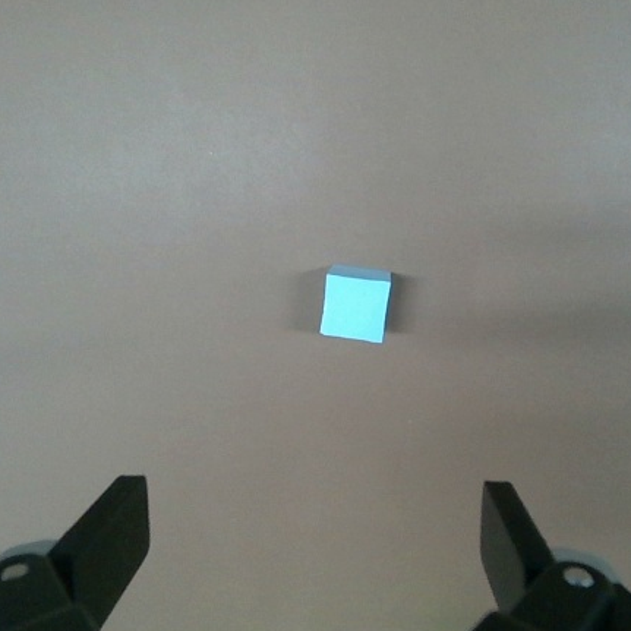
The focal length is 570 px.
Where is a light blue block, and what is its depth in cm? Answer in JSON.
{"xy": [355, 292], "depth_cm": 52.0}
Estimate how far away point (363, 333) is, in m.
0.525
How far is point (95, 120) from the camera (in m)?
0.574
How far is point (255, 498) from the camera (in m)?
0.636
